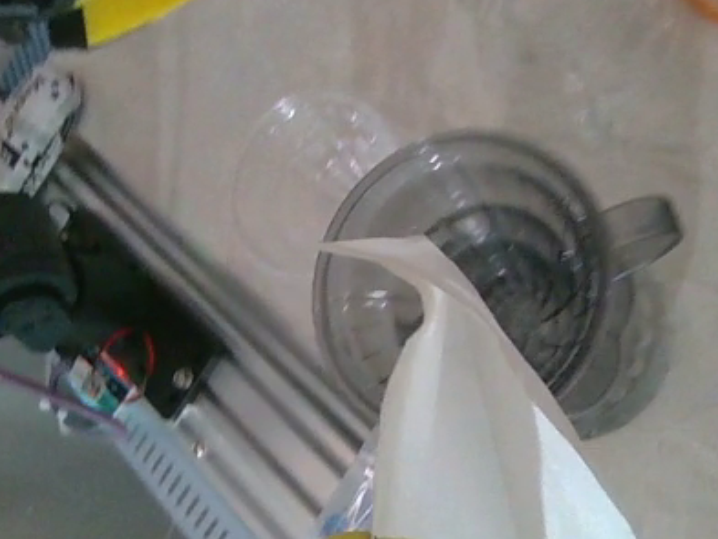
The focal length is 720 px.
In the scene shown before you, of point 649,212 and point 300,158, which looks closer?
point 649,212

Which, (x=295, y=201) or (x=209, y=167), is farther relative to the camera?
(x=209, y=167)

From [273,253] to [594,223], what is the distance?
302 mm

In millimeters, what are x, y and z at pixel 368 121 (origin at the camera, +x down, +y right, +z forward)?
(-96, 6, 474)

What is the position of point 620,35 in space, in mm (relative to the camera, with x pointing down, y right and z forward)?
(-129, 145, 401)

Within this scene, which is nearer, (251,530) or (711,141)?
(711,141)

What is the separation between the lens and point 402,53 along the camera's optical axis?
47.0cm

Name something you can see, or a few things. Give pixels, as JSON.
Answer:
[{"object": "coffee filter", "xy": [472, 446]}, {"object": "grey dripper", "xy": [494, 284]}]

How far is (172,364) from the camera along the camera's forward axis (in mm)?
502

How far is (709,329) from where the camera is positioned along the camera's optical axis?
0.350m

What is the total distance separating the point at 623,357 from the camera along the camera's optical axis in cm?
36.7

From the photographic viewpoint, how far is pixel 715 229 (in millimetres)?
358

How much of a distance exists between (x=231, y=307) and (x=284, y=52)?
0.186 m

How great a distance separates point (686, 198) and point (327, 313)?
21.5cm

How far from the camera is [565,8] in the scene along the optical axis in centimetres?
42.0

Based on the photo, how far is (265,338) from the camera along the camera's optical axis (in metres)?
0.480

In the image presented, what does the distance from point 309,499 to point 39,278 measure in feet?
0.692

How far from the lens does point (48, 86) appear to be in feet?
1.958
